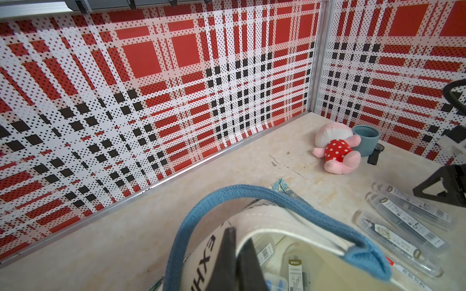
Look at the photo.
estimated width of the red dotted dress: 0.073 meters.
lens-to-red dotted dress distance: 0.491 meters.
